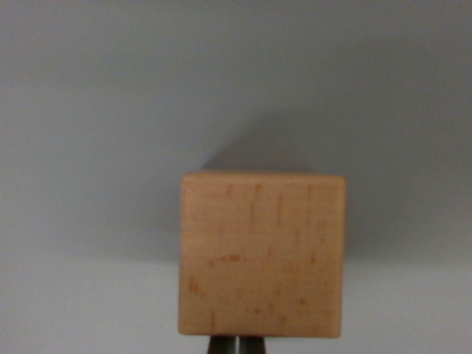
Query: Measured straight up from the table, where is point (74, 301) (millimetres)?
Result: 0 millimetres
